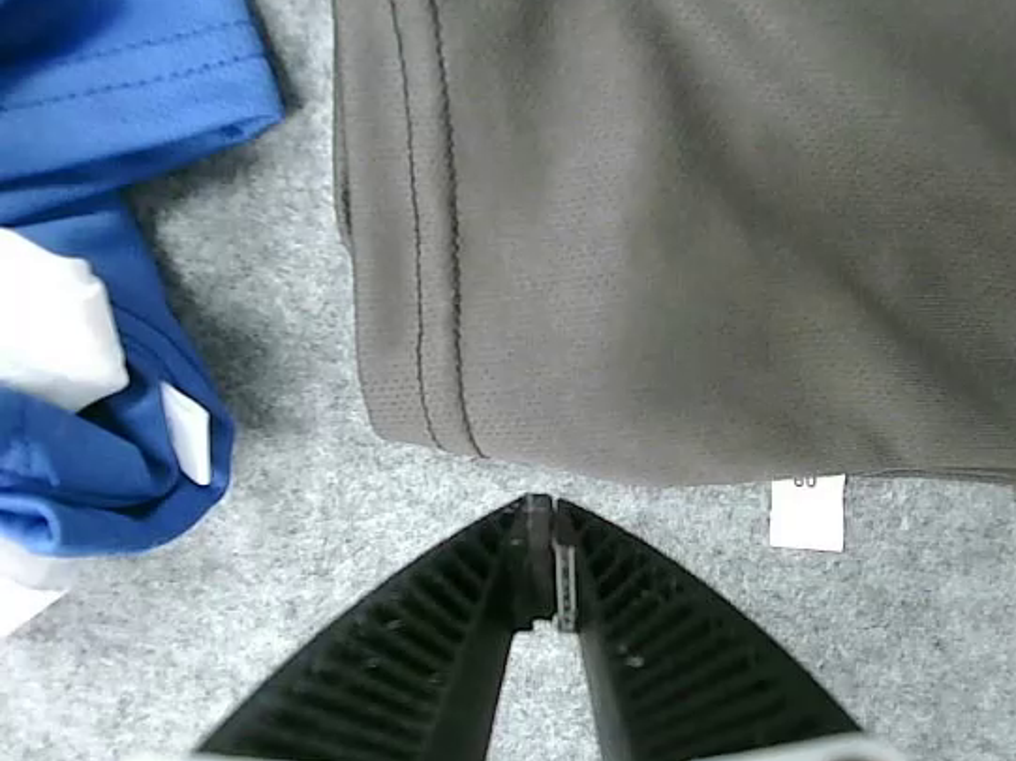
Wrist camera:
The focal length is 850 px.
The breadth of the white tag is about 0.016 m.
The distance between the lens and the white tag is 0.183 m.
From where the picture was taken, the blue shirt seen at (113, 81) is about 0.145 m away.
